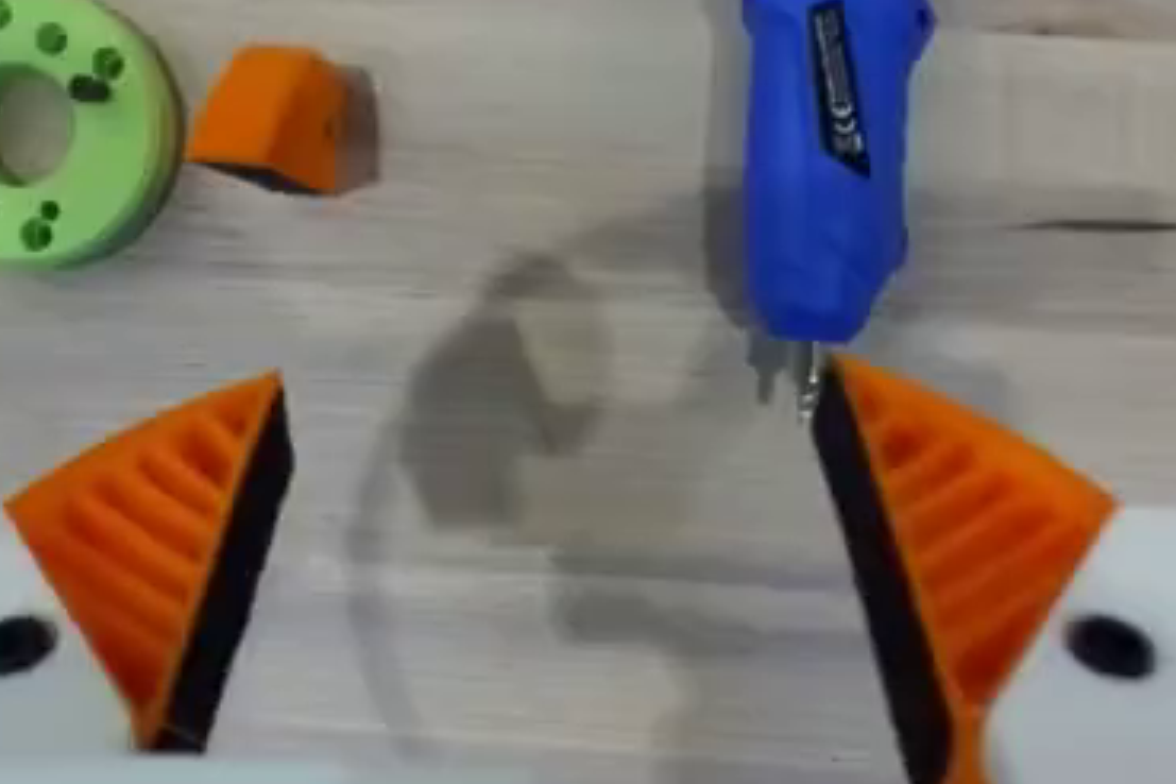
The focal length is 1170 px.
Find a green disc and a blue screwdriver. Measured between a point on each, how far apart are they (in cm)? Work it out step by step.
Green disc: at (14, 33), depth ≈ 35.7 cm
Blue screwdriver: at (836, 7), depth ≈ 32.6 cm
Gap across the image ≈ 24.4 cm
Depth gap = 35.7 - 32.6 = 3.1 cm
Distance = √(gap across the image² + depth gap²) = √(24.4² + 3.1²) = 24.6 cm
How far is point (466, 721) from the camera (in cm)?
37.9
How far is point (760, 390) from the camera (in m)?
0.371
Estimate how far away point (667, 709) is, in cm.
37.6
